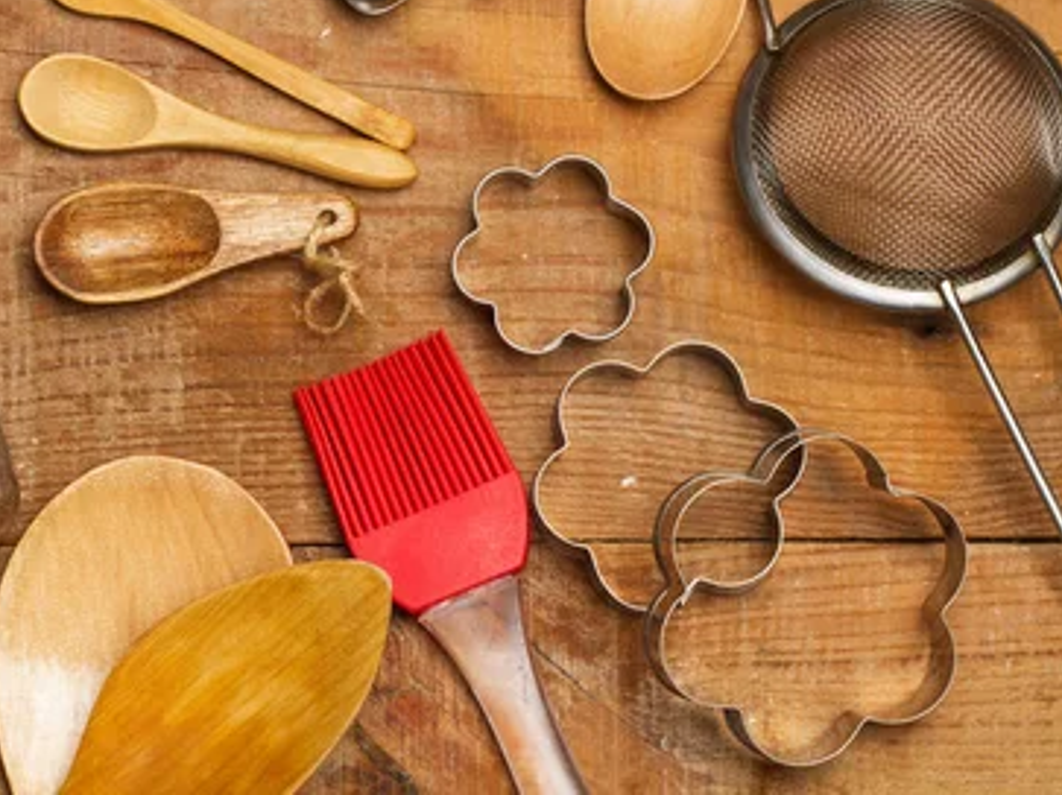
dist the light wood spoon at (x=177, y=124) to the scalloped cookie cutter at (x=735, y=588): 17.8 centimeters
the light wood spoon at (x=177, y=124) camera range: 73.8 centimeters
the scalloped cookie cutter at (x=735, y=588) range from camera: 72.5 centimeters
depth of the surface at (x=785, y=27): 74.1 centimeters
